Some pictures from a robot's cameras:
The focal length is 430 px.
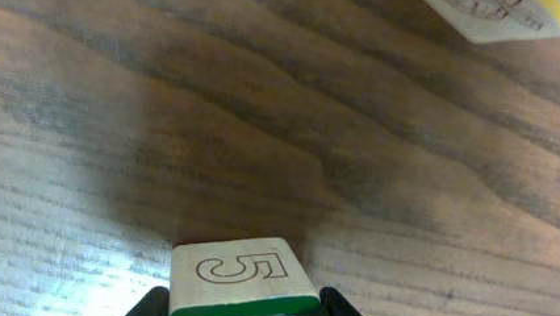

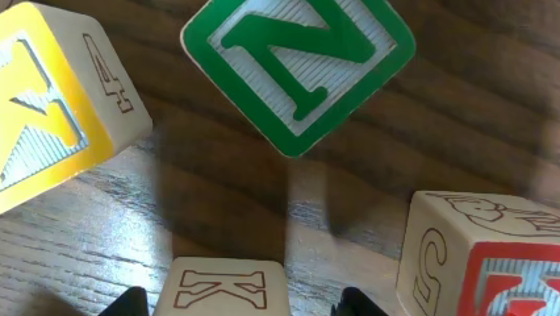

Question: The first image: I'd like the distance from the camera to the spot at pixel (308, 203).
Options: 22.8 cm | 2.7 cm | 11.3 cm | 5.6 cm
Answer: 11.3 cm

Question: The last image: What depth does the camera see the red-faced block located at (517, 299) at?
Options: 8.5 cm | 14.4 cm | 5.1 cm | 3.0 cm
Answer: 8.5 cm

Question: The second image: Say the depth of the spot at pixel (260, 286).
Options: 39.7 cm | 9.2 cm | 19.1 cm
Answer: 9.2 cm

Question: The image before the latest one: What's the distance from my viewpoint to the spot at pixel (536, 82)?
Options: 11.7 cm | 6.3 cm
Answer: 11.7 cm

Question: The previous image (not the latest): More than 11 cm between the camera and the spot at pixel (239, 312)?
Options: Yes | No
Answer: No

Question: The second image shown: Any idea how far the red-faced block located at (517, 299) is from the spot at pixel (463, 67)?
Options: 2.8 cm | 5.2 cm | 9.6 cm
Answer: 5.2 cm

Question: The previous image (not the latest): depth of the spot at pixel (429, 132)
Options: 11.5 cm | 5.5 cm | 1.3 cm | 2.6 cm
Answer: 11.5 cm

